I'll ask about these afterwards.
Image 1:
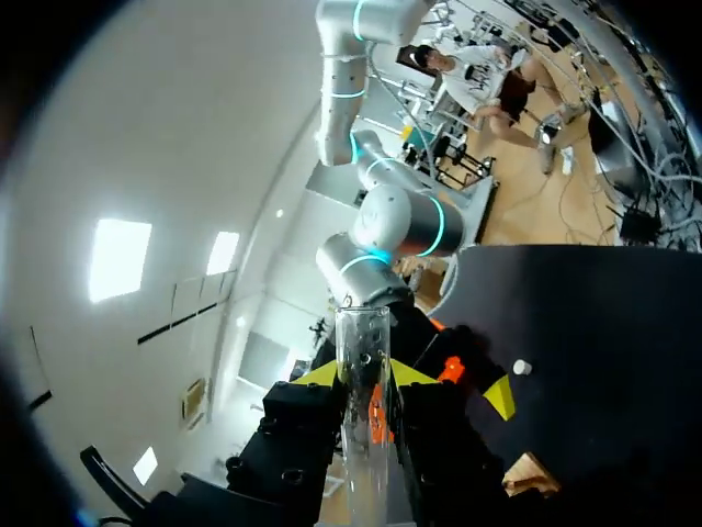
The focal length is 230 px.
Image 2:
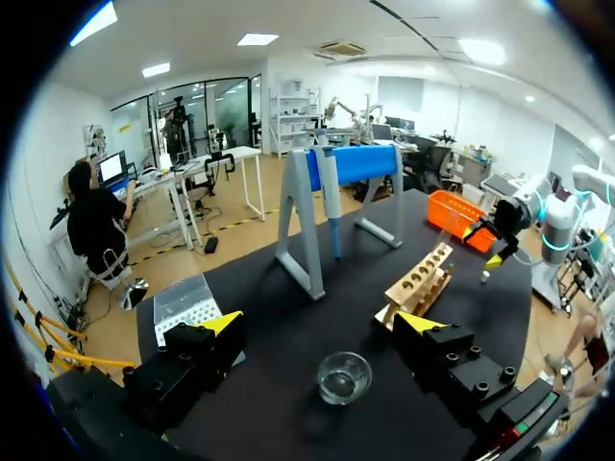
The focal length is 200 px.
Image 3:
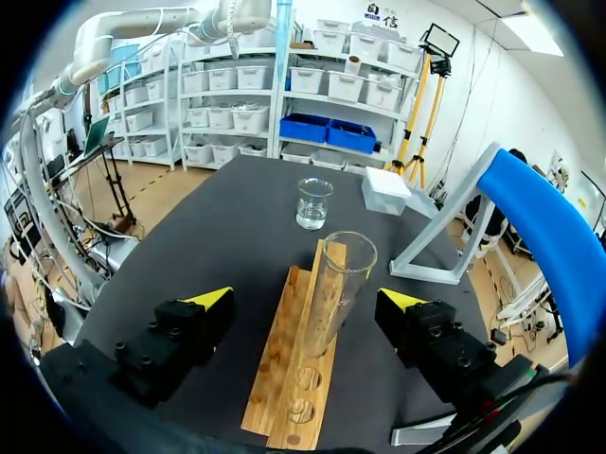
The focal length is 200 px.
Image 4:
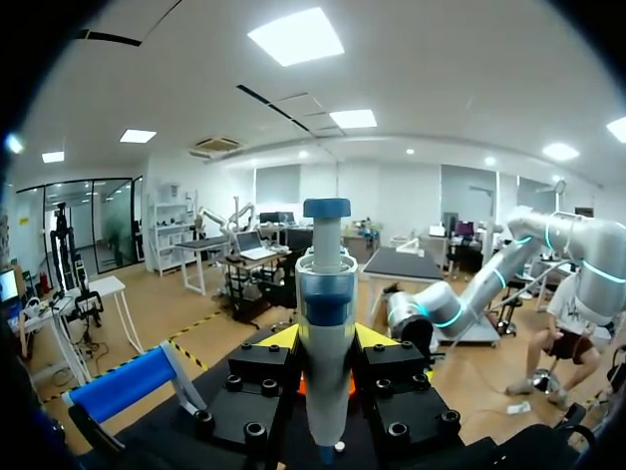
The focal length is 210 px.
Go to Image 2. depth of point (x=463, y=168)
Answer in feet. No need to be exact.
Judging by eye, point (x=463, y=168) is 10 ft from the camera.

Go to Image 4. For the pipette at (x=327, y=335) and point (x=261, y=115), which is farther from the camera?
Given the pipette at (x=327, y=335) and point (x=261, y=115), the farther one from the lens is point (x=261, y=115).

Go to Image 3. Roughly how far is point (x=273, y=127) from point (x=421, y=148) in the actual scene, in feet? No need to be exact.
The Euclidean distance from point (x=273, y=127) to point (x=421, y=148) measures 5 ft.

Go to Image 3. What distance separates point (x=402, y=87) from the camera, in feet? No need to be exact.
Point (x=402, y=87) is at a depth of 5 ft.

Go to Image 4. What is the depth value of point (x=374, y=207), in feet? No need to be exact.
Measured from the camera, point (x=374, y=207) is 16 ft away.

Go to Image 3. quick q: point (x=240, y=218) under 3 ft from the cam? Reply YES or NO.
YES

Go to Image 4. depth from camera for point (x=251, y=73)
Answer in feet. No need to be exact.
From where the picture was taken, point (x=251, y=73) is about 5 ft away.

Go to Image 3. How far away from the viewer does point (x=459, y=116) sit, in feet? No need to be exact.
The distance between the lens and point (x=459, y=116) is 5 ft.

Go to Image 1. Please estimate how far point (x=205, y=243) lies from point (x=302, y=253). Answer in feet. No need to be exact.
The segment joining point (x=205, y=243) and point (x=302, y=253) has a length of 9 ft.

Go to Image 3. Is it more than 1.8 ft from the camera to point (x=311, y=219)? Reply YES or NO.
NO

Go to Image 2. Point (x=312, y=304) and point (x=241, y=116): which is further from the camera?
Comparing point (x=241, y=116) and point (x=312, y=304), the more distant object is point (x=241, y=116).

